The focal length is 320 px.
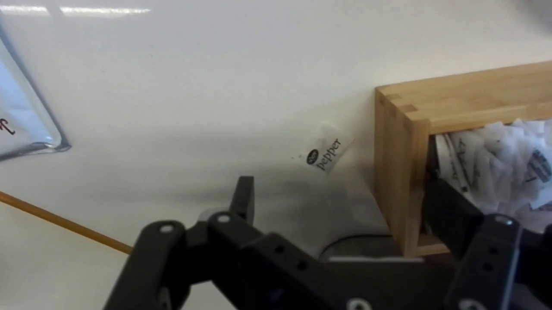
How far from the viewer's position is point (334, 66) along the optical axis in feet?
0.634

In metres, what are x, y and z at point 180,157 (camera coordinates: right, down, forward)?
(-0.068, 0.001, 0.221)

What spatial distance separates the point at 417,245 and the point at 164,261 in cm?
14.1

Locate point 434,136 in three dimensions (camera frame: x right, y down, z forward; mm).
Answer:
(75, -9, 152)

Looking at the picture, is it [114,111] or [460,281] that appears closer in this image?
[460,281]

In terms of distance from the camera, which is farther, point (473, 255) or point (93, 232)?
point (93, 232)

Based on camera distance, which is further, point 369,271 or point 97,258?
point 97,258

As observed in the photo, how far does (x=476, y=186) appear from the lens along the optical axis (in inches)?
5.80

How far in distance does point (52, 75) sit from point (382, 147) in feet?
0.680

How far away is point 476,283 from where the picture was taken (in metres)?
0.075

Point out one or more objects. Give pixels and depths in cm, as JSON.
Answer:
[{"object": "pepper packet", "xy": [326, 153], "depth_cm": 22.2}, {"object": "wooden box", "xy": [394, 168], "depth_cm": 18.1}]

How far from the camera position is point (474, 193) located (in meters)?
0.149

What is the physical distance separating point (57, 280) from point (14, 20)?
0.215 m

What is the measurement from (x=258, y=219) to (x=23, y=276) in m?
0.213

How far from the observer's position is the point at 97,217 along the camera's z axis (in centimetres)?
24.4

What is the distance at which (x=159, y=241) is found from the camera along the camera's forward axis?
0.100 meters

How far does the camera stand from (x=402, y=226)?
17.8 cm

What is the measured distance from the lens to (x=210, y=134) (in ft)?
0.698
